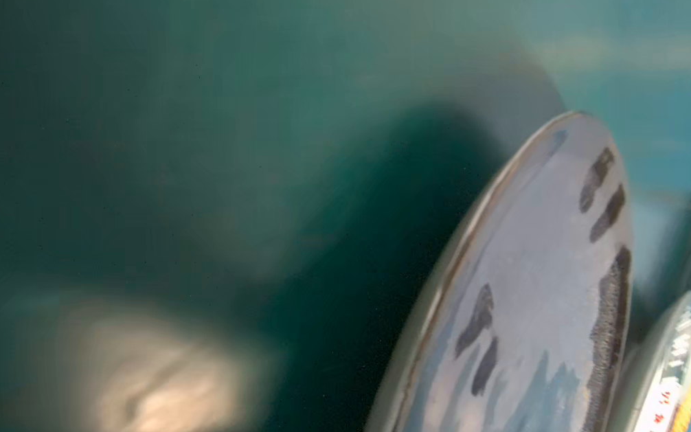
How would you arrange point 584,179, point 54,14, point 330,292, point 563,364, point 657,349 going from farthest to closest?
point 657,349 → point 563,364 → point 584,179 → point 330,292 → point 54,14

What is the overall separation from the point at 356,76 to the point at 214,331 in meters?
0.041

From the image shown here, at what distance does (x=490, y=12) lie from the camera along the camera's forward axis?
0.090 meters

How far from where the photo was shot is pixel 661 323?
0.818 ft

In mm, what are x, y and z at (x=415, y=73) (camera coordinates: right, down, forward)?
(13, -23, 82)

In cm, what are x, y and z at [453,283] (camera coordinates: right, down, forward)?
(1.9, 1.1, 7.6)

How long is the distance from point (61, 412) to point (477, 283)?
0.215 feet

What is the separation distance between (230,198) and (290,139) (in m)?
0.012

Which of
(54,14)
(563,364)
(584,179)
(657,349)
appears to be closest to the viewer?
(54,14)

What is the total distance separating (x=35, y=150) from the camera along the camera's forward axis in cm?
5.0

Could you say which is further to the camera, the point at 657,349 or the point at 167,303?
the point at 657,349

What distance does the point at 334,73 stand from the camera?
0.233 ft

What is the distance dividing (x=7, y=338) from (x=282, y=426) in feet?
0.143

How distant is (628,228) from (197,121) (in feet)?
0.436

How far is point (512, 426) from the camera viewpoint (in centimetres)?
11.6

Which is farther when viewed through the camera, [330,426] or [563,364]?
[563,364]

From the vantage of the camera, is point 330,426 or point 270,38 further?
point 330,426

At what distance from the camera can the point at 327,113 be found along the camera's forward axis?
7.2cm

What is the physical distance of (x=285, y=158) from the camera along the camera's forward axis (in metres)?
0.069

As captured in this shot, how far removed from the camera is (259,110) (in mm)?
65

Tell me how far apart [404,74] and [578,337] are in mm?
100

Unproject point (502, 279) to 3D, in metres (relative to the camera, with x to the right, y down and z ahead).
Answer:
(0.033, 0.013, 0.093)

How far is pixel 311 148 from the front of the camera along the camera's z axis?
72 millimetres
